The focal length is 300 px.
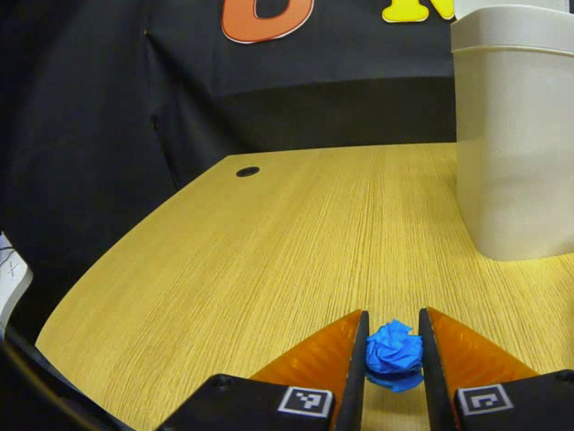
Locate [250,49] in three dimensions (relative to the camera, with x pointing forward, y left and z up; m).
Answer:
(0.625, 0.129, 0.450)

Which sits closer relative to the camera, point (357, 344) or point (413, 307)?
point (357, 344)

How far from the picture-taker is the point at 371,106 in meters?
0.59

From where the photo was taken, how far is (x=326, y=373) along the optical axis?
9.4cm

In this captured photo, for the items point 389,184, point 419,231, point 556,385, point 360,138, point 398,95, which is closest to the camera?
point 556,385

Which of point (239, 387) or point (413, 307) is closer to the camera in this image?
point (239, 387)

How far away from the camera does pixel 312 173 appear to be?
55.0cm

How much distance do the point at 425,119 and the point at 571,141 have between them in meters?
0.46

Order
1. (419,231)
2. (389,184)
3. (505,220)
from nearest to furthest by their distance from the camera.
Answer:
(505,220), (419,231), (389,184)

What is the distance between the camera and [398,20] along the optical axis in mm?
472

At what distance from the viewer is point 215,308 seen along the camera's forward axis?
0.28 meters

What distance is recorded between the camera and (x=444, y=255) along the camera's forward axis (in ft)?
0.86

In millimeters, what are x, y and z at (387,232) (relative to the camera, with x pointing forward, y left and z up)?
(323, -116, -24)

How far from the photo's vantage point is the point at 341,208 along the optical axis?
15.90 inches

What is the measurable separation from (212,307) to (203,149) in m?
0.66

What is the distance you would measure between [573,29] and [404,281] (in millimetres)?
292

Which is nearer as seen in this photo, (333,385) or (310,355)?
(333,385)

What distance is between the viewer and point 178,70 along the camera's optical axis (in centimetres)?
71.3

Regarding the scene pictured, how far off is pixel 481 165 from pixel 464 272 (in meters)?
0.12

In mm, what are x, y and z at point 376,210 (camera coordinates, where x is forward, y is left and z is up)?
(377, -118, 8)

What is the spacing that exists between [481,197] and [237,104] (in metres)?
0.65

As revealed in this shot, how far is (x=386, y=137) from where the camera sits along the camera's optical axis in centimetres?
62.1

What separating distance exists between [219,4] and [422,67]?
0.59 m
